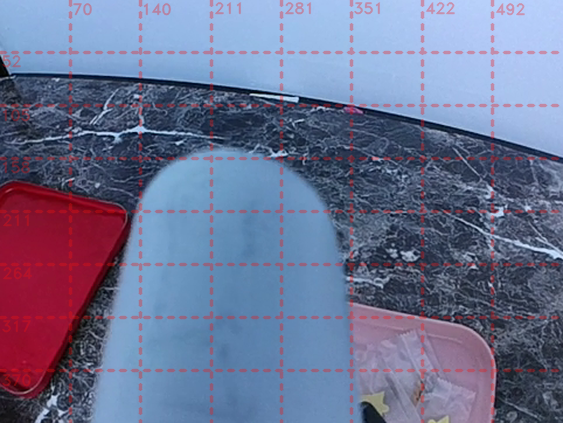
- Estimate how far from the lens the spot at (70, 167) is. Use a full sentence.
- In this image, the depth of the spot at (70, 167) is roughly 15.2 in.
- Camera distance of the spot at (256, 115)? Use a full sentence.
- Measured from the camera, the spot at (256, 115) is 16.8 in away.
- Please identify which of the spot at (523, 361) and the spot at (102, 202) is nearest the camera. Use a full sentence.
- Of the spot at (523, 361) and the spot at (102, 202), the one in front from the camera's view is the spot at (523, 361).
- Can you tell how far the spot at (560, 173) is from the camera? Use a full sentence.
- The spot at (560, 173) appears at a camera distance of 14.6 in.
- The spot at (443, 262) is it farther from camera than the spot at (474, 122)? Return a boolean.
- False
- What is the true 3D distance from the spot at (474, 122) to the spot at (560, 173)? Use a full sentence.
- The actual distance between the spot at (474, 122) and the spot at (560, 173) is close to 4.6 in.
